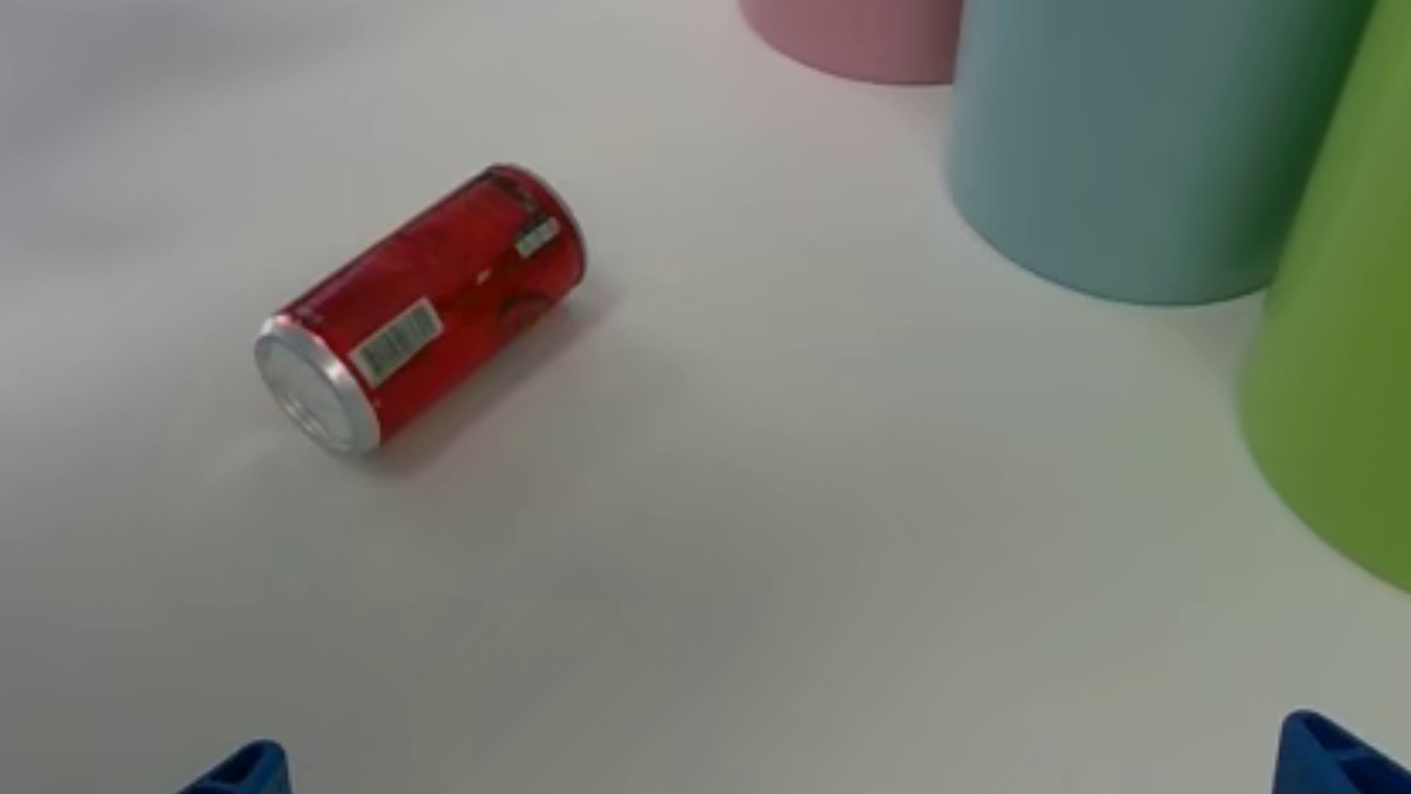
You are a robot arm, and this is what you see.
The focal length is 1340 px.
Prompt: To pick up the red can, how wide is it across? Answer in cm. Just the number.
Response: 4.8

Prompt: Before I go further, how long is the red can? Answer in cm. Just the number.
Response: 11.2

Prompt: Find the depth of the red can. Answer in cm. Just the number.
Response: 40.2

